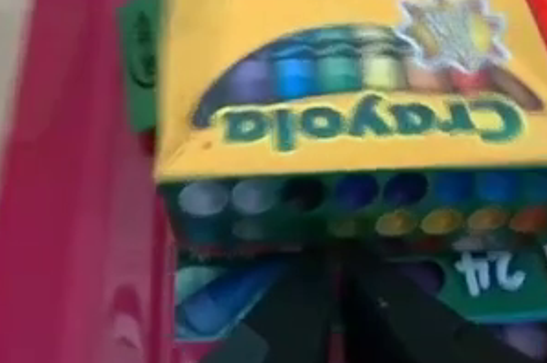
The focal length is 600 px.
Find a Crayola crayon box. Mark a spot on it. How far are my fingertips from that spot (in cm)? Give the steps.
Where the fingertips would meet: pixel (335, 268), depth ≈ 10.9 cm
Crayola crayon box: pixel (366, 112), depth ≈ 10.0 cm
Forward = object depth - fingertip depth = 10.0 - 10.9 = -0.9 cm
Right of the fingertips ≈ 0.4 cm
Down from the fingertips ≈ -2.8 cm
Straight-line distance = sqrt(forward^2 + right^2 + down^2) = sqrt((-0.9)^2 + 0.4^2 + (-2.8)^2) = 3.0 cm
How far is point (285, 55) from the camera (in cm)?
10.8
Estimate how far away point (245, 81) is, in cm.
10.5
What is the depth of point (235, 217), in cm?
10.2
